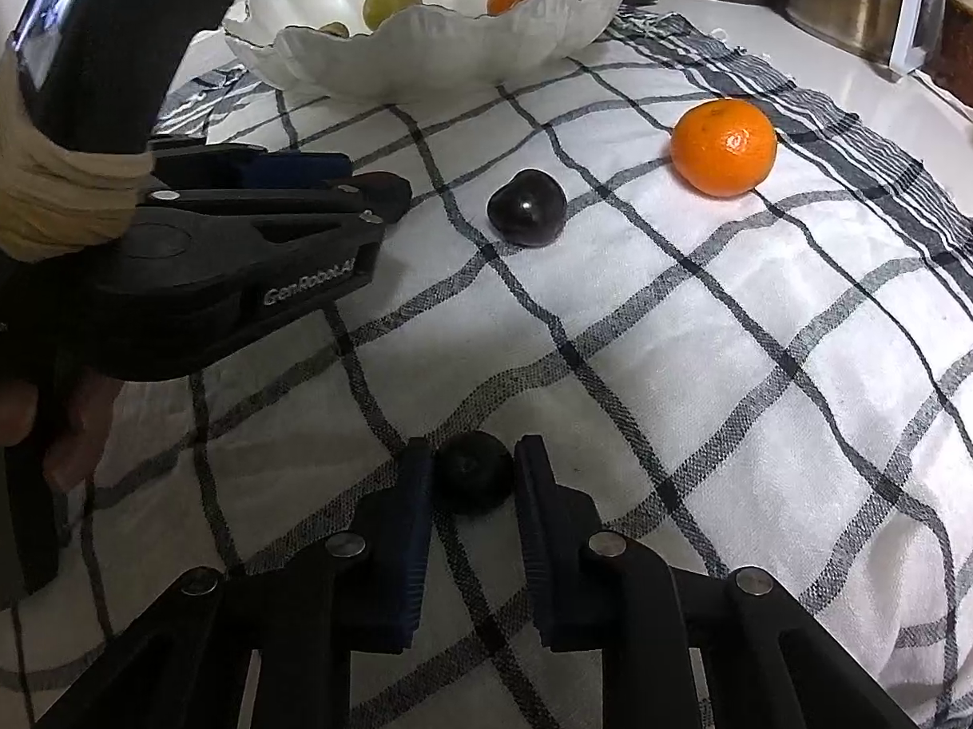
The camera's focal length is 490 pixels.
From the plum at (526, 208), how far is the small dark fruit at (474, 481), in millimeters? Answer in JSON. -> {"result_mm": 96}
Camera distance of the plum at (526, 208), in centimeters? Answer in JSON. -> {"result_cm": 16.8}
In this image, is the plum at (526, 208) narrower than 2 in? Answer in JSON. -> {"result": true}
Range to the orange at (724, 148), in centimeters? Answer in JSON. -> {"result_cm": 16.7}
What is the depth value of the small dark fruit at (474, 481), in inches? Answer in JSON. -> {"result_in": 4.5}
